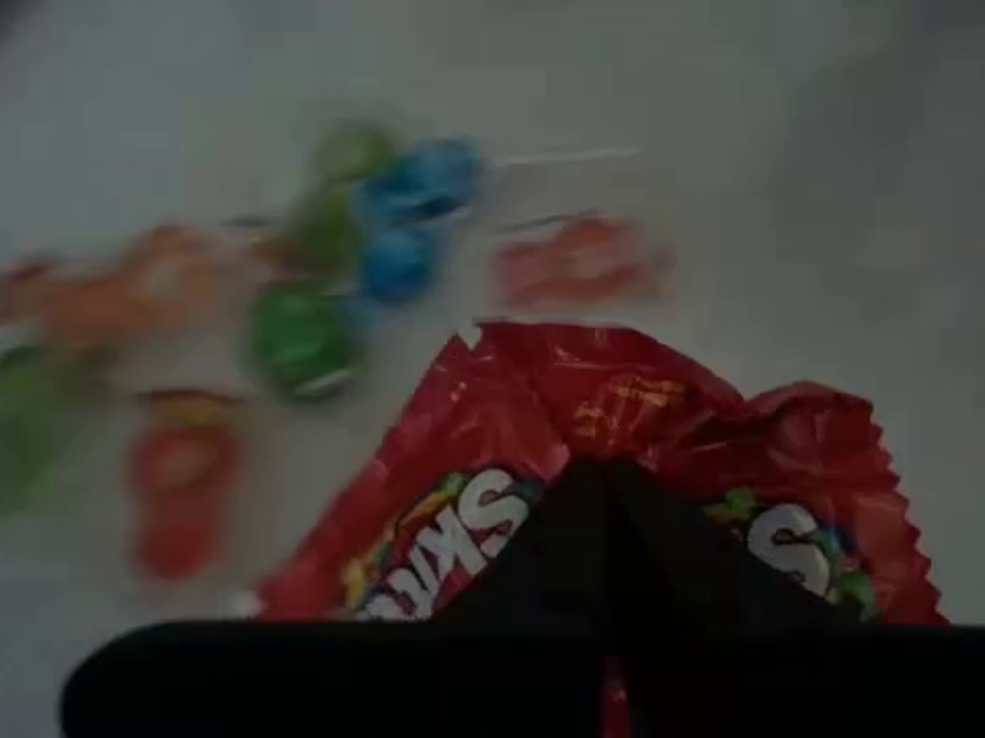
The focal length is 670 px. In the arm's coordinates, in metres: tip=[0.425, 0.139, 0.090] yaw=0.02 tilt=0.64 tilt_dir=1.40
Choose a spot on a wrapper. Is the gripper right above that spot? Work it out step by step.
Wrapper: at (596, 443)
Where the gripper would land: (546, 524)
Offset right in the image ≈ -0.004 m
Offset up in the image ≈ 0.008 m
Image right, in the arm's axes = (cos(yaw), sin(yaw)) = (cos(0.02), sin(0.02)) = (1.000, 0.020)
Image up, in the arm's axes = (-sin(yaw), cos(yaw)) = (-0.020, 1.000)
Move = offset right * image right + offset up * image up = -0.004 * (1.000, 0.020) + 0.008 * (-0.020, 1.000) = (-0.004, 0.008) m
Target = tip + move = (0.425, 0.139) + (-0.004, 0.008) = (0.421, 0.147) m
Distance to move = sqrt((-0.004)^2 + 0.008^2) = 0.009 m
Lined up (within 0.02 m)? 0.009 < 0.02, so yes
